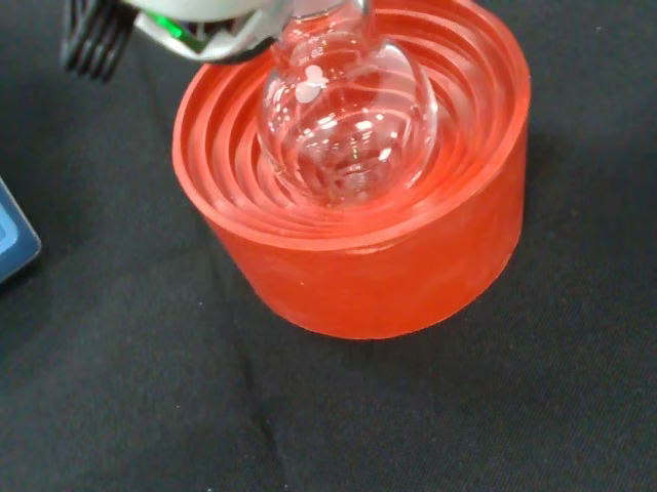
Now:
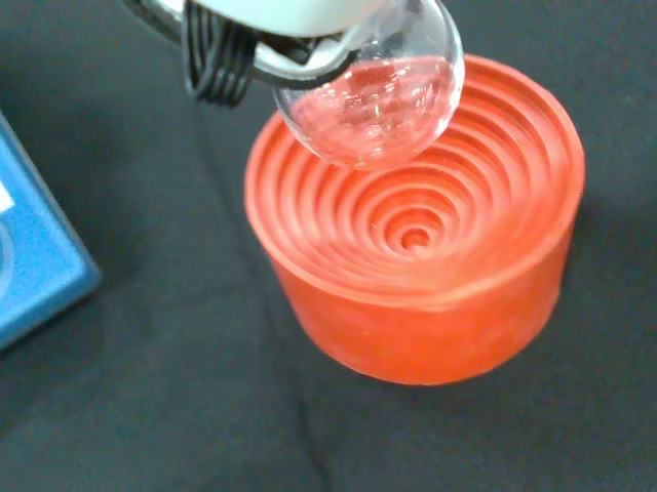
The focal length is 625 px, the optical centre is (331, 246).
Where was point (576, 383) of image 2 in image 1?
[537, 329]
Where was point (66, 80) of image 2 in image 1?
[18, 51]
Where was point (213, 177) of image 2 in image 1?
[163, 139]
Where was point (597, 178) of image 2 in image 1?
[564, 113]
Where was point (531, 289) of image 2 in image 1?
[474, 226]
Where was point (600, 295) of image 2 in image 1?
[564, 235]
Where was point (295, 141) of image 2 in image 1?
[226, 85]
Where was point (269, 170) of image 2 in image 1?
[197, 116]
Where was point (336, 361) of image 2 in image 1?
[285, 320]
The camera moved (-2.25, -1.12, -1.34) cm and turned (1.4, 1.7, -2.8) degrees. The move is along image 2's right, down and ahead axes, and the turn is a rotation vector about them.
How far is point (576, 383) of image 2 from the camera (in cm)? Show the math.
Match in image 1: (537, 329)
Lens distortion: small
Without the rotation = (537, 329) rotated by (-1.4, -1.7, 2.8) degrees = (513, 353)
Disparity in x = 513 - 576 = -63 px
Pixels from centre = 513 - 331 = 182 px
Depth = (focal length * move right - pixels from centre * move ahead) / disparity = (625 * (-2.25) - 182 * (-1.34)) / (-63) = (-1406.25 - (-243.88)) / (-63) = -1162.37 / (-63) = 18.5 cm
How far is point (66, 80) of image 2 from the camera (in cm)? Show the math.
Match in image 1: (18, 51)
Lens distortion: small
Without the rotation = (18, 51) rotated by (-1.4, -1.7, 2.8) degrees = (7, 49)
Disparity in x = 7 - 66 = -59 px
Pixels from centre = 7 - 331 = -324 px
Depth = (focal length * move right - pixels from centre * move ahead) / disparity = (625 * (-2.25) - (-324) * (-1.34)) / (-59) = (-1406.25 - 434.16) / (-59) = -1840.41 / (-59) = 31.2 cm
